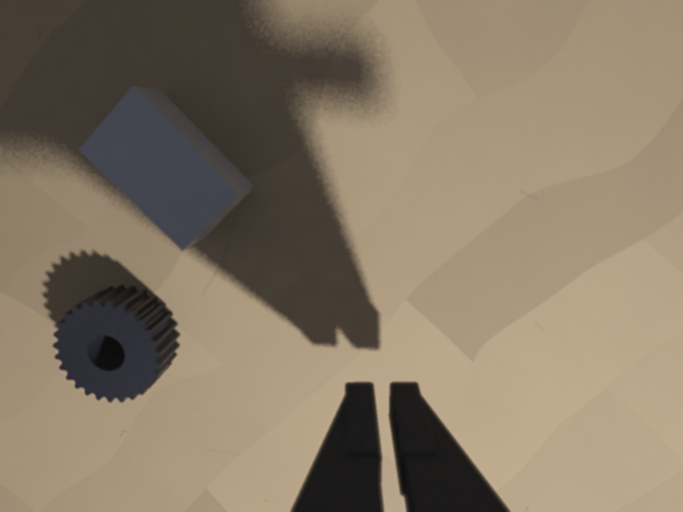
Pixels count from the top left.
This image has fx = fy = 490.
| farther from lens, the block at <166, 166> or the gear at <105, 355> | the gear |
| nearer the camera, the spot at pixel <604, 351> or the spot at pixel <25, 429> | the spot at pixel <604, 351> |
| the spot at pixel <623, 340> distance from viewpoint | 13.8 cm |
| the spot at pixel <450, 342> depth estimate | 14.2 cm |
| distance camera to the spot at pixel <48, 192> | 14.1 cm |
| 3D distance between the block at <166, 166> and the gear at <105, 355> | 6.2 cm |
